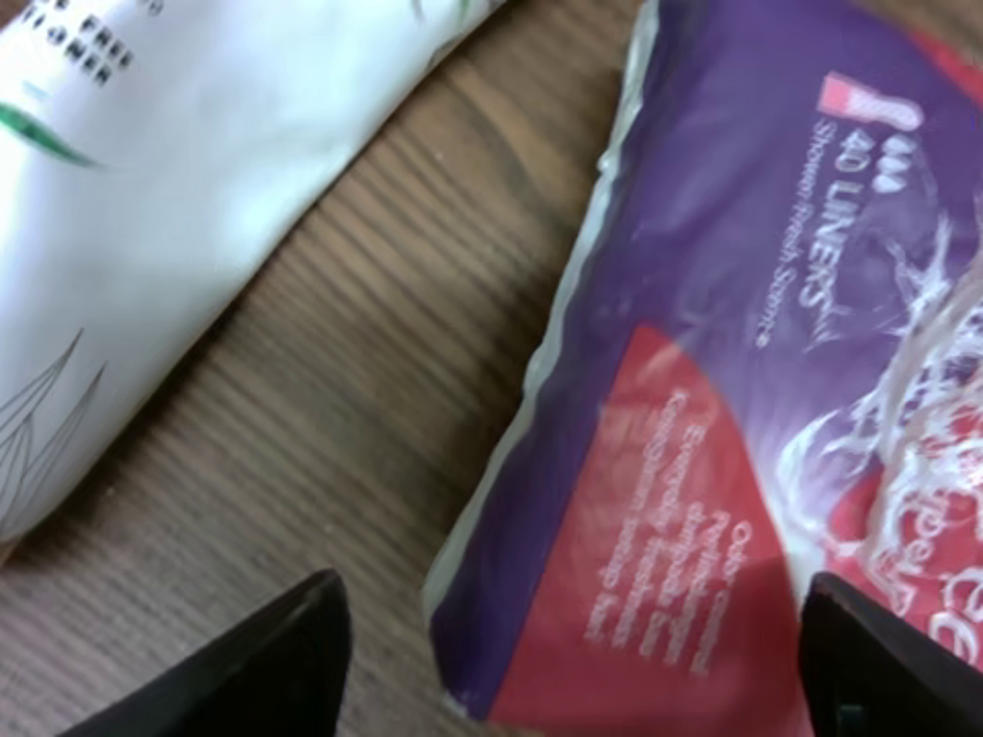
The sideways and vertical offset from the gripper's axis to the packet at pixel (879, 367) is 4.8 centimetres to the right and 2.8 centimetres up.
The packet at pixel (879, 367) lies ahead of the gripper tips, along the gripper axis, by 2.1 centimetres.
